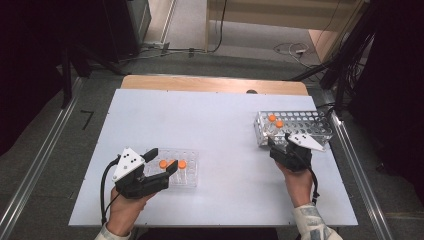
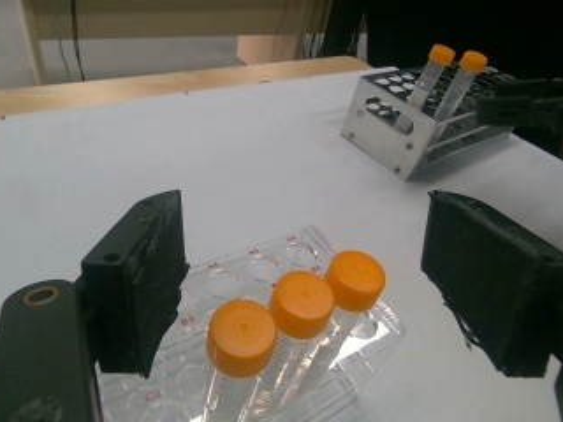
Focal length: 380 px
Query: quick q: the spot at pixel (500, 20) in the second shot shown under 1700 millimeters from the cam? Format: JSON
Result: {"result": true}
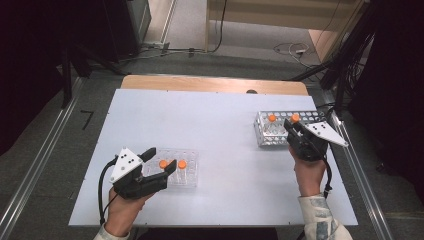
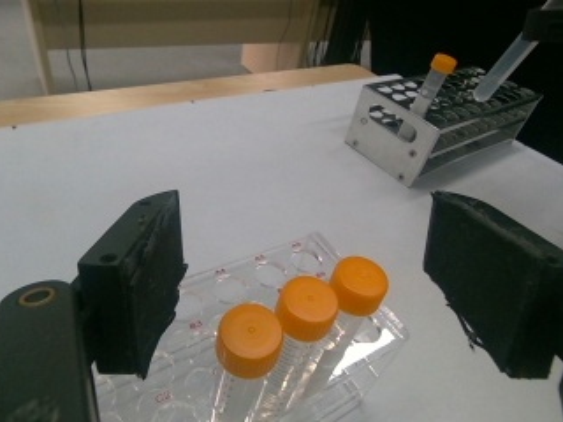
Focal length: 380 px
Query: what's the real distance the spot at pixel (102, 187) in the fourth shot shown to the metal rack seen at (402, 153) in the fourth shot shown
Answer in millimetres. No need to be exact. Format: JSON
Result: {"result_mm": 300}
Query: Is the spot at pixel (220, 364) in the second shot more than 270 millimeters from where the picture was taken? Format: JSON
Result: {"result": false}
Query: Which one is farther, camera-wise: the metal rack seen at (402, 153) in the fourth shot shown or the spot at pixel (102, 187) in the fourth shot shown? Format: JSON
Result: {"result": "metal rack seen at (402, 153) in the fourth shot shown"}
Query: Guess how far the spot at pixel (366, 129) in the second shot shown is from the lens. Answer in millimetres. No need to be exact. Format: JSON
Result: {"result_mm": 432}
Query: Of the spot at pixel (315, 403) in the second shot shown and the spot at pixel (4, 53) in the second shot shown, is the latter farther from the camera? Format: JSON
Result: {"result": true}
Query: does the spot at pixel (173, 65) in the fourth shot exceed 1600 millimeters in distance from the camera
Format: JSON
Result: {"result": true}
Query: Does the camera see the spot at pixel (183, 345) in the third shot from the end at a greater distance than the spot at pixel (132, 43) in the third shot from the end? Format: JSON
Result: {"result": false}
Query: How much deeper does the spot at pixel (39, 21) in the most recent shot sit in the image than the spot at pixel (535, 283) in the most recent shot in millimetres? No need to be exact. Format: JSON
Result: {"result_mm": 1199}
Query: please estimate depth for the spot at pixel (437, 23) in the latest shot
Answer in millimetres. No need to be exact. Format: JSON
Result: {"result_mm": 1239}
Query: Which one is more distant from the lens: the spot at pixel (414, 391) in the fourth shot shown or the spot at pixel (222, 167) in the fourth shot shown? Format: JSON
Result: {"result": "spot at pixel (222, 167) in the fourth shot shown"}
